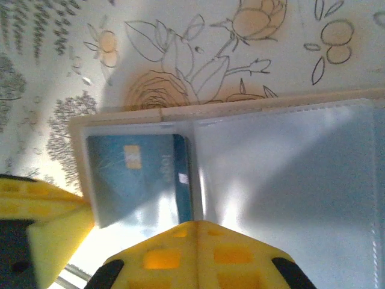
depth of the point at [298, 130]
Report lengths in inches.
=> 3.1
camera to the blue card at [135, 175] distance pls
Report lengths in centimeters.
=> 11.0
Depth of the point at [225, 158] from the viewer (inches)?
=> 3.5
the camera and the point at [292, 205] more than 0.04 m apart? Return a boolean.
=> True
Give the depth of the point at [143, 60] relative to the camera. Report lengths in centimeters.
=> 10.7
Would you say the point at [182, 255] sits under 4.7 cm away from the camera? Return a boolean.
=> False
